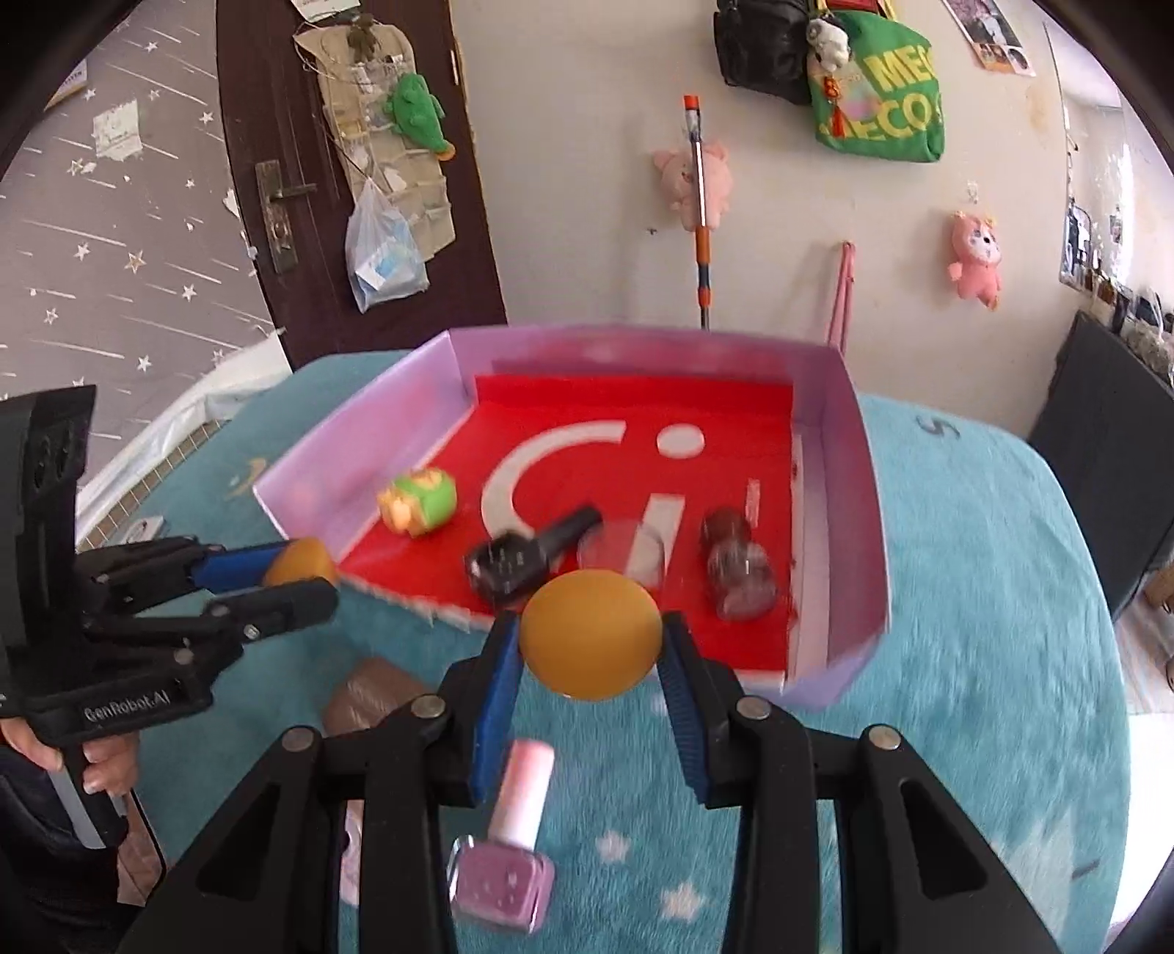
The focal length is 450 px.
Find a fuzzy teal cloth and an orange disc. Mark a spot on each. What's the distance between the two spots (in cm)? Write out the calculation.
Fuzzy teal cloth: pixel (650, 886), depth ~ 11.6 cm
Orange disc: pixel (588, 637), depth ~ 11.1 cm
Offset in the image plane ~ 10.3 cm
Depth offset = 11.6 - 11.1 = 0.5 cm
Total distance = sqrt(offset in the image plane**2 + depth offset**2) = sqrt(10.3**2 + 0.5**2) = 10.3 cm
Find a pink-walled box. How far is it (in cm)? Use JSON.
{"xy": [320, 492], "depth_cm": 26.1}
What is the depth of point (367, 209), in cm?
74.1
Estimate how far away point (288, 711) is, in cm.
18.0
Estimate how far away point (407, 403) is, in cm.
32.8
